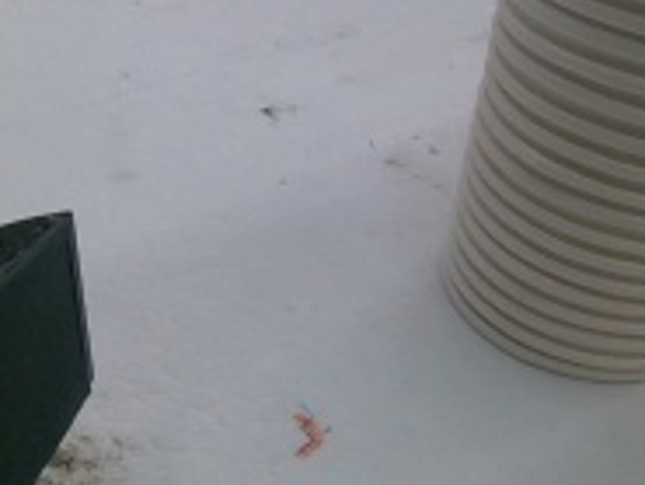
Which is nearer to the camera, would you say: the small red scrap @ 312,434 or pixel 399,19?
The small red scrap @ 312,434 is the nearer one.
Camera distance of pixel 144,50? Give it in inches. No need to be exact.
12 inches, roughly.
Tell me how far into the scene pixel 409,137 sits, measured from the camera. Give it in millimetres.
Looks like 254 millimetres.
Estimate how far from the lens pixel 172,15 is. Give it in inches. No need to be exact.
Estimated at 13 inches.
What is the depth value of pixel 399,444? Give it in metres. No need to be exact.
Somewhere near 0.15 metres.
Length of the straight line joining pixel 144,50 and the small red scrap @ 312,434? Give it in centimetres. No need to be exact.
They're about 19 centimetres apart.
